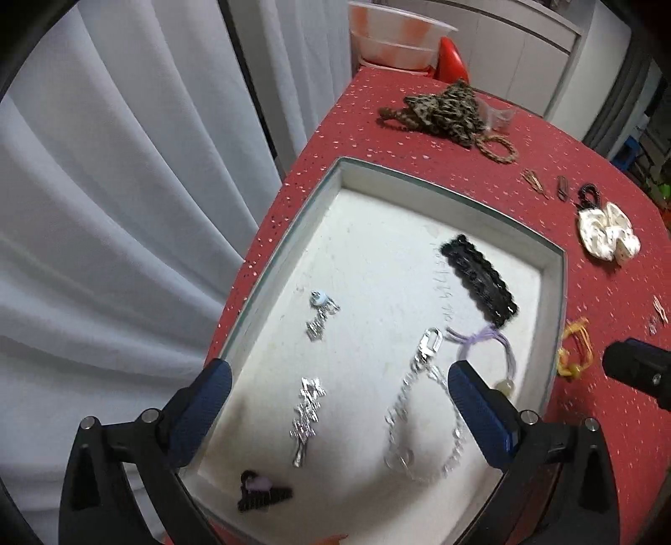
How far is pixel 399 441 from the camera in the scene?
147mm

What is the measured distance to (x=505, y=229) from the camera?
173 mm

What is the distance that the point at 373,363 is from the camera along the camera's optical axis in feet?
0.548

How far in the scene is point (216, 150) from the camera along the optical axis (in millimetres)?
306

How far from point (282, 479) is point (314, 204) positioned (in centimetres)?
20.3

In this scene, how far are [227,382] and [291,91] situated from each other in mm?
569

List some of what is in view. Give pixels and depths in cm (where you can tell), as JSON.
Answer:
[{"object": "dropped earring", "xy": [320, 315], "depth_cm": 18.2}, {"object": "white curtain", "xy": [125, 209], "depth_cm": 21.0}, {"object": "clear plastic tub", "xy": [399, 40]}, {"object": "tray", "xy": [557, 293], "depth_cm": 14.9}, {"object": "tabletop", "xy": [629, 444]}]

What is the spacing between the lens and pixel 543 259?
6.71 inches

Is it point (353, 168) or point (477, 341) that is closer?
point (477, 341)

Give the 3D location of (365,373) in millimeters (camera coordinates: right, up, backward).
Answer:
(18, -58, -165)

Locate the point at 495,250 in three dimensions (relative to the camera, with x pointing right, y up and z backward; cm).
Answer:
(13.4, 3.1, -19.0)

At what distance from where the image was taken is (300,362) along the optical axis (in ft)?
0.562

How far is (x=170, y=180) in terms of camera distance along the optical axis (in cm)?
23.4

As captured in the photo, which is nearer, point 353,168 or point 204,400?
point 204,400

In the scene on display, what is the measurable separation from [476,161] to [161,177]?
1.154ft

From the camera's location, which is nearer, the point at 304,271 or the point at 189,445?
the point at 189,445

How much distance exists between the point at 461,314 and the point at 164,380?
1.603 feet

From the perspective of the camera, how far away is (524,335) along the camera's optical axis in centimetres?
16.3
